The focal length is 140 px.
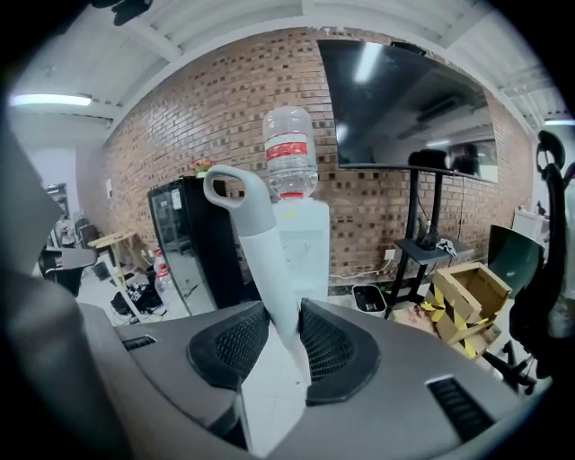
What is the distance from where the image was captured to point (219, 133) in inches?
34.85

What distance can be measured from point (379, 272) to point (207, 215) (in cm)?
144.2

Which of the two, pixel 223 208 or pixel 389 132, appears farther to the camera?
pixel 223 208

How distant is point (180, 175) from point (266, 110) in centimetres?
95.3

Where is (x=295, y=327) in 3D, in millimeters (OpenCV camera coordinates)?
(7, 80, 96)

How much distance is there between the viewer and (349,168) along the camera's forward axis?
0.53m

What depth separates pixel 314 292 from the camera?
657 millimetres

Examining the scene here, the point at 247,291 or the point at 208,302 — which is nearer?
the point at 208,302

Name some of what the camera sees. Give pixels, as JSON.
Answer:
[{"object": "white handle", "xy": [260, 242]}]

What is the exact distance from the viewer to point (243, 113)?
2.697 feet

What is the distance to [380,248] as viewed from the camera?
984 mm

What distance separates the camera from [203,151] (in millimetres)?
941

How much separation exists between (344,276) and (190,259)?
1.18m

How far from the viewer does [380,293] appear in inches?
31.51

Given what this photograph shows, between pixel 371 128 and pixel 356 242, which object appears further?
pixel 356 242

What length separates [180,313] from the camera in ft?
3.17

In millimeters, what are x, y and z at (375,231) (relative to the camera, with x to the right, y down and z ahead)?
(695, 16, 951)

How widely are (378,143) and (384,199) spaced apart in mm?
561
